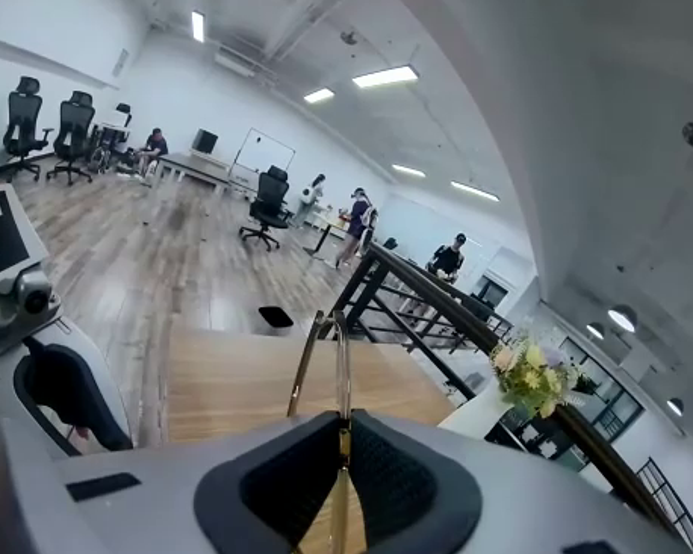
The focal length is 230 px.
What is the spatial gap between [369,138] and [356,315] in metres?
5.596

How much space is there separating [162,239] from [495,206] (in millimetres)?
5917

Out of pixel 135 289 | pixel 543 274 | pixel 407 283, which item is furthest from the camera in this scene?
pixel 543 274

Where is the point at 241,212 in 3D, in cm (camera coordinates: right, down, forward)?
(-208.4, -130.5, 427.7)

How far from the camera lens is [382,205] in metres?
6.310

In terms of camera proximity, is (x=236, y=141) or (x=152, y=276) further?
(x=236, y=141)

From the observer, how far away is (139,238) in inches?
69.79

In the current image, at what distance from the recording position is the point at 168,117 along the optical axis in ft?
11.990

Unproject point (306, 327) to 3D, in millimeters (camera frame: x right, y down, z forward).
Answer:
(-370, 464, 2041)

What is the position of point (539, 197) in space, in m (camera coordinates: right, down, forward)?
(1.881, -0.817, 1.809)

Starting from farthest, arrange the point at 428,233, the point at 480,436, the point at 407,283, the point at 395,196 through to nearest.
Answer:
the point at 395,196, the point at 428,233, the point at 407,283, the point at 480,436

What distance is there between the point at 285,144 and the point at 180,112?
2.452 metres

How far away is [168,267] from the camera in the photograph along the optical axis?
5.543ft

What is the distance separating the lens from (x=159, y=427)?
692mm

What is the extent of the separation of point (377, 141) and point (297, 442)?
6435mm

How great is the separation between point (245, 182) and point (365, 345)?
5348 millimetres

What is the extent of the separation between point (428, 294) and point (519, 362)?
637 mm

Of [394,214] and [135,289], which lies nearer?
[135,289]

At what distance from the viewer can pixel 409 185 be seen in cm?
581.0

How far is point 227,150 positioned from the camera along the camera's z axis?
448.2 cm

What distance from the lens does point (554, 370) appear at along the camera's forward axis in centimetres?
30.4

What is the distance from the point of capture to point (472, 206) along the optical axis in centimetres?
493.9

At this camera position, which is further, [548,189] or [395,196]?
[395,196]
